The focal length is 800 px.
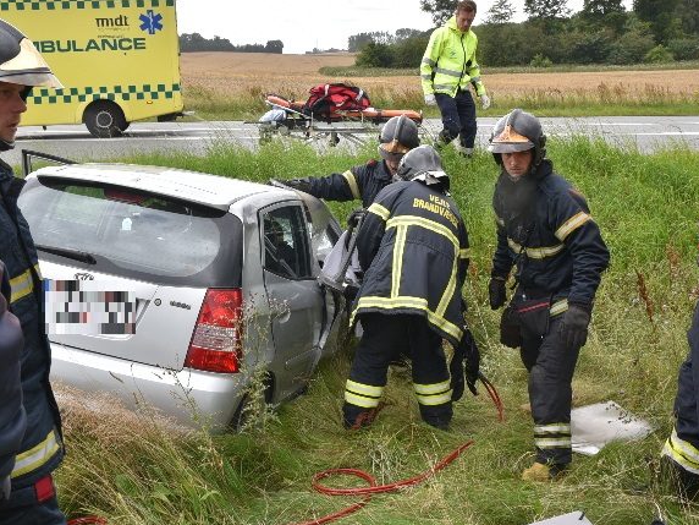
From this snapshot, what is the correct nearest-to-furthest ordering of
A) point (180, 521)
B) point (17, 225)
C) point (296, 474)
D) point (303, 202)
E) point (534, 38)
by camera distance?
1. point (17, 225)
2. point (180, 521)
3. point (296, 474)
4. point (303, 202)
5. point (534, 38)

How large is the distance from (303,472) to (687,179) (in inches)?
246

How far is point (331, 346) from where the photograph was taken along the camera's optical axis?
16.6ft

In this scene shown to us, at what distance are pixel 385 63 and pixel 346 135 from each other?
3802 centimetres

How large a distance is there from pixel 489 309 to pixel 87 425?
144 inches

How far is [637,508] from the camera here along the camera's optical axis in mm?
3378

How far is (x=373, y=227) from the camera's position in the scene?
449cm

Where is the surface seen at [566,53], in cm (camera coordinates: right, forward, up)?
(1334, 4925, 1286)

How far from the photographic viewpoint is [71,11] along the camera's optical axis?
15.3 m

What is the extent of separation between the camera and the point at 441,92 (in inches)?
343

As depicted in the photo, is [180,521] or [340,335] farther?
[340,335]

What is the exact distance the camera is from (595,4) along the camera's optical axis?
60479mm

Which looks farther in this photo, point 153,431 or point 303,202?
point 303,202

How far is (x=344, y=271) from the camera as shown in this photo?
15.1 feet

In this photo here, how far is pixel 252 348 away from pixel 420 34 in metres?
48.3

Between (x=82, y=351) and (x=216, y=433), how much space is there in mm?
720

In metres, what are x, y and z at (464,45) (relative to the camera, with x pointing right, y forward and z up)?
(1.26, 8.74, 2.37)

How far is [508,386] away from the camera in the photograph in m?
5.14

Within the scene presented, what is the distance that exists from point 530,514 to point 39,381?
2.14 meters

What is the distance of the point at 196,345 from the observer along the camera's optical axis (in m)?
3.55

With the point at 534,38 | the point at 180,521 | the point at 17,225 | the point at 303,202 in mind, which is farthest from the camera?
the point at 534,38

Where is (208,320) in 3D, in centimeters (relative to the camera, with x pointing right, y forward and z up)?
(-63, 355, -26)

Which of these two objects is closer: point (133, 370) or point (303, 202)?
point (133, 370)
